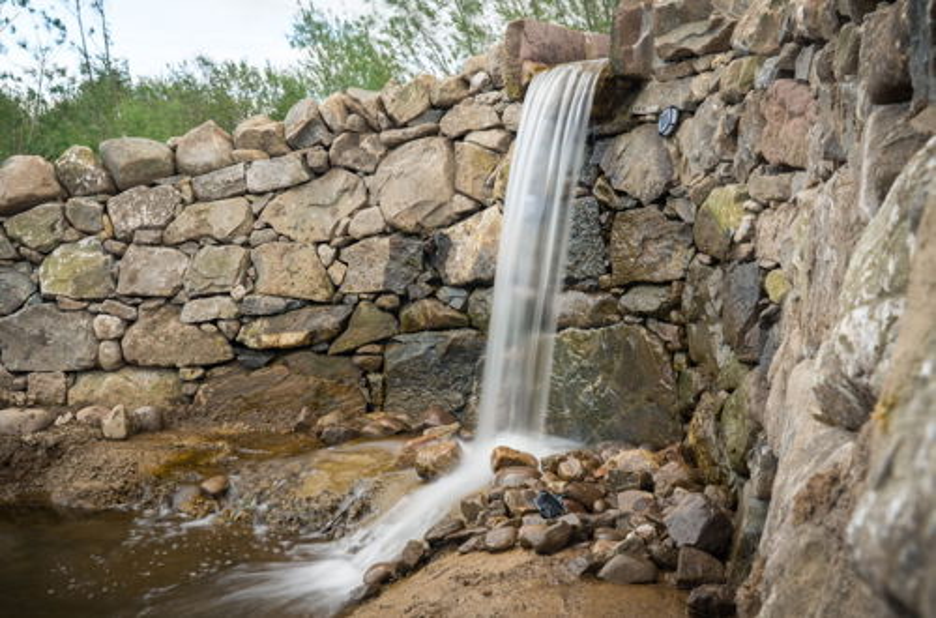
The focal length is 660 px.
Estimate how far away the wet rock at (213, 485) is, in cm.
371.7
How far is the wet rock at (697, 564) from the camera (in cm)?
211.7
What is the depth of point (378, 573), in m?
2.609
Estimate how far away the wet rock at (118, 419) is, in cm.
456.6
